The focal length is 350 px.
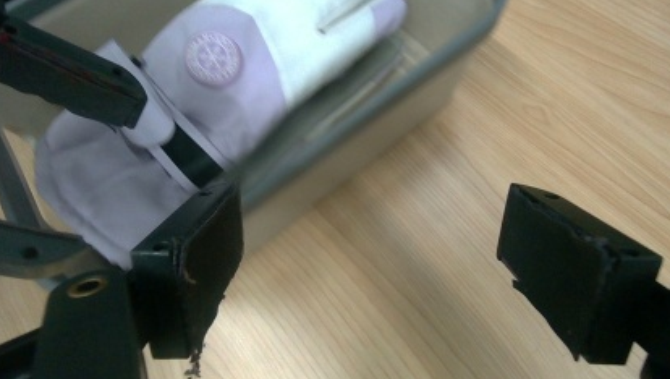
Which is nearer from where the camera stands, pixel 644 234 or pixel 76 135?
pixel 76 135

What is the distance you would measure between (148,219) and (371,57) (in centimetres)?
17.3

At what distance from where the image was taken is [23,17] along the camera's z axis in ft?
0.68

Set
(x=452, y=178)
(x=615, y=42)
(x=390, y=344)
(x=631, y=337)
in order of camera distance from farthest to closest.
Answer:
(x=615, y=42) > (x=452, y=178) > (x=390, y=344) > (x=631, y=337)

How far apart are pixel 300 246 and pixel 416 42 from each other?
17.4 centimetres

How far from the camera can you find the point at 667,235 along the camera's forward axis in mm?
211

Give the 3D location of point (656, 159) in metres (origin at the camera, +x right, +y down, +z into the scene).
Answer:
(0.210, -0.020, 0.227)

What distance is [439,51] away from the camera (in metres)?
0.17

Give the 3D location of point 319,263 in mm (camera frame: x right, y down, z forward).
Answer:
(-10, 47, 225)

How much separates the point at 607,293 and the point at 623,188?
208 mm

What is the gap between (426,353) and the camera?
20.2 cm

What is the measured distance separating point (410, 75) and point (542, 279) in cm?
11.2

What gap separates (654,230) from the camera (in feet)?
0.70

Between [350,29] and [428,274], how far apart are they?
0.15 metres

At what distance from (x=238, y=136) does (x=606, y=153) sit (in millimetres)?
236

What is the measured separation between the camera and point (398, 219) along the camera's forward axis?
0.23 meters

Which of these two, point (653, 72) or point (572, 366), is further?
point (653, 72)

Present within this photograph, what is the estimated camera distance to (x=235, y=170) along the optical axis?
19.1 cm

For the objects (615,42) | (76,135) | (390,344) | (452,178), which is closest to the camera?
(76,135)

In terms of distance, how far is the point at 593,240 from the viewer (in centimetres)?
6.8

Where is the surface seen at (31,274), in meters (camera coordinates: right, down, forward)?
(-0.077, 0.021, 0.089)

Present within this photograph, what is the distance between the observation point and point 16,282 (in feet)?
0.78

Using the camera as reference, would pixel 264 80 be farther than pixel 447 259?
No
